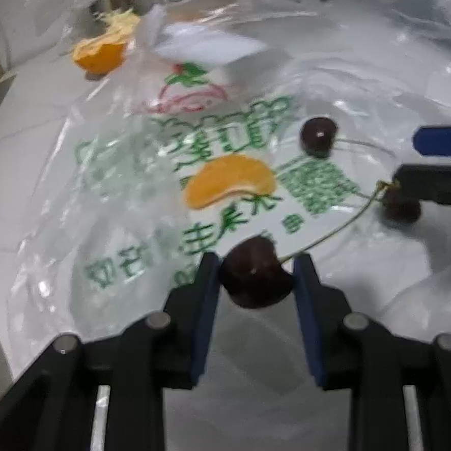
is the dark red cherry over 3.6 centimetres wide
Nope

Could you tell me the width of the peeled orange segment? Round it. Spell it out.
Three centimetres

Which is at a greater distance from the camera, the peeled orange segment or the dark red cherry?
The peeled orange segment

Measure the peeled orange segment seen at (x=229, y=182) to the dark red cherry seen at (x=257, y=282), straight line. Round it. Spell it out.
Ten centimetres

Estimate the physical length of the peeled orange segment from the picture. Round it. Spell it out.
Six centimetres

